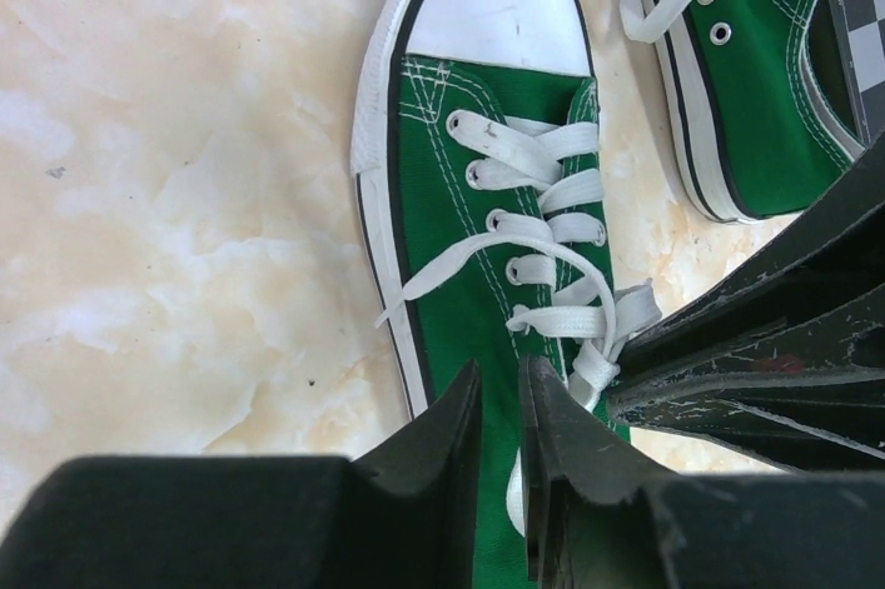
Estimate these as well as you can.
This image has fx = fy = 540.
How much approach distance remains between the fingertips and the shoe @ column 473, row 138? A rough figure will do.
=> 6 centimeters forward.
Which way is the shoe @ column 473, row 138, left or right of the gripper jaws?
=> Going by the photo, left.
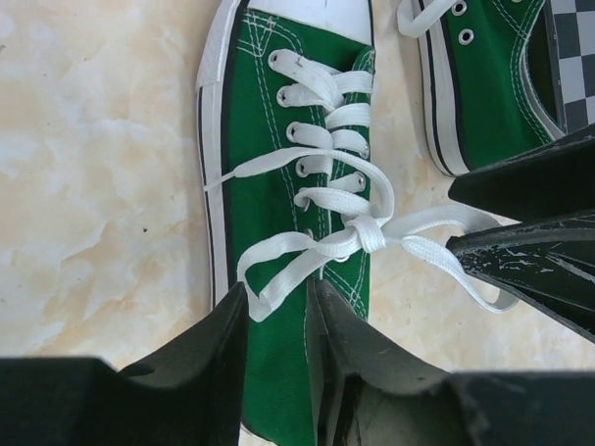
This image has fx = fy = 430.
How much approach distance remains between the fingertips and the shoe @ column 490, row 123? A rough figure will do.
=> 14 centimeters forward.
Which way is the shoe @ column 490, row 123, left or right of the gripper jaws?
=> Going by the photo, right.
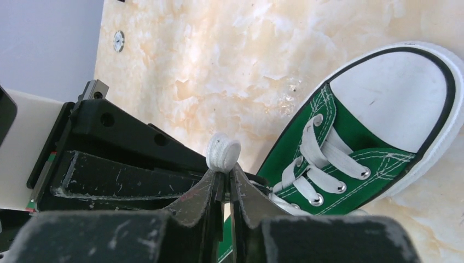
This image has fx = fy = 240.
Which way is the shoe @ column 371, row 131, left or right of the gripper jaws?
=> Going by the photo, right.
